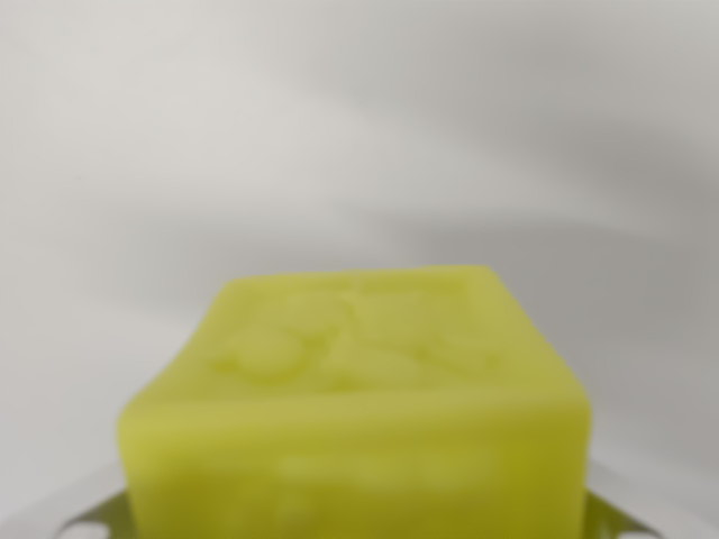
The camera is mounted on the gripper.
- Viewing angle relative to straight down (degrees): 17
